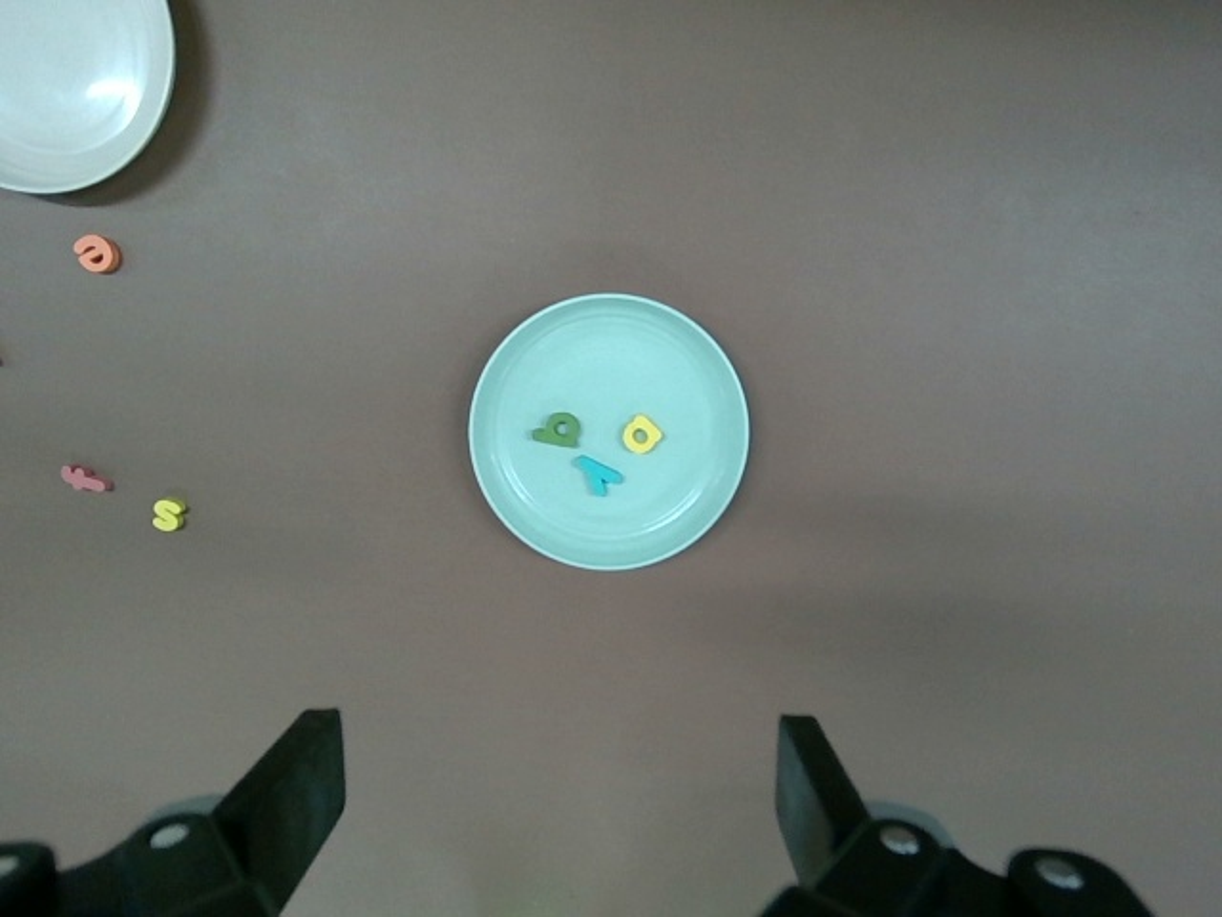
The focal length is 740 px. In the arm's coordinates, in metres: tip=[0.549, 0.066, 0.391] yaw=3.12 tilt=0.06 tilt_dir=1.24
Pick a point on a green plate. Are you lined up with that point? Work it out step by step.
Green plate: at (552, 528)
Spot straight below the gripper: (605, 449)
Offset right in the picture ≈ -0.041 m
Offset up in the picture ≈ -0.058 m
Picture right, in the arm's axes = (cos(yaw), sin(yaw)) = (cos(3.12), sin(3.12)) = (-1.000, 0.022)
Picture up, in the arm's axes = (-sin(yaw), cos(yaw)) = (-0.022, -1.000)
Move = offset right × picture right + offset up × picture up = -0.041 × (-1.000, 0.022) + (-0.058) × (-0.022, -1.000) = (0.042, 0.057) m
Target = tip + move = (0.549, 0.066) + (0.042, 0.057) = (0.591, 0.123) m
Distance to move = √(0.042² + 0.057²) = 0.071 m
Lined up (within 0.02 m)? 0.071 ≥ 0.02, so no
